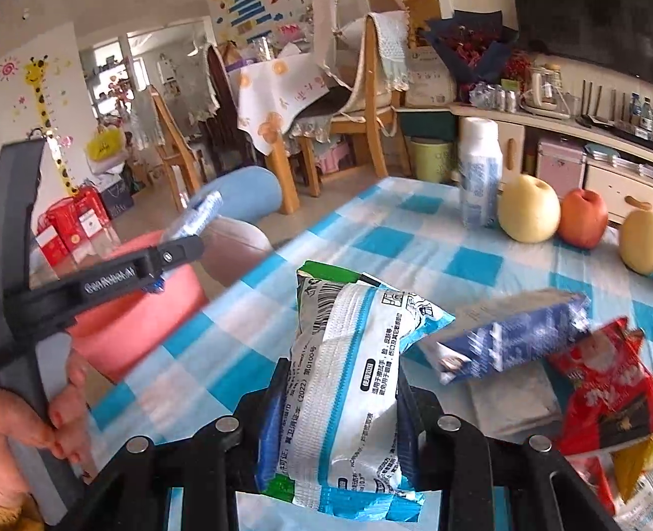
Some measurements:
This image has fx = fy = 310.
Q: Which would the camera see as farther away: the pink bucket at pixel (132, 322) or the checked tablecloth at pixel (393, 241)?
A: the checked tablecloth
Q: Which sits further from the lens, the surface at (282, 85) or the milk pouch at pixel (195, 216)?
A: the surface at (282, 85)
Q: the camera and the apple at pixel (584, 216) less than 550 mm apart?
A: yes
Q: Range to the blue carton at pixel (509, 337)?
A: about 169 mm
